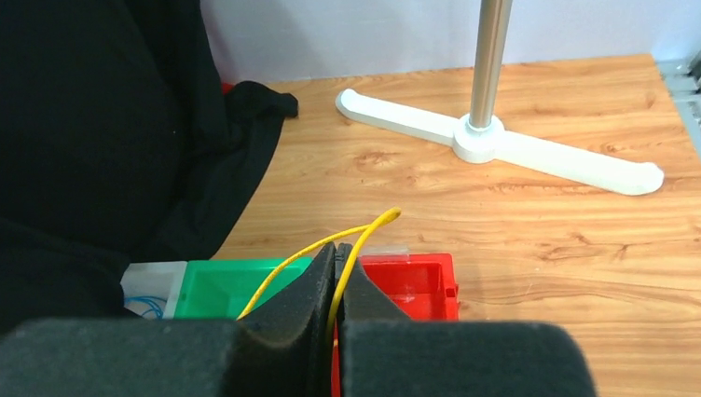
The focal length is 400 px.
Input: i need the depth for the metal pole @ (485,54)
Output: Roughly 35 cm.
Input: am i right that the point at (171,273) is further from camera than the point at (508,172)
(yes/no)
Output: No.
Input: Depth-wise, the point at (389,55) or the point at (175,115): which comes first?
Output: The point at (175,115).
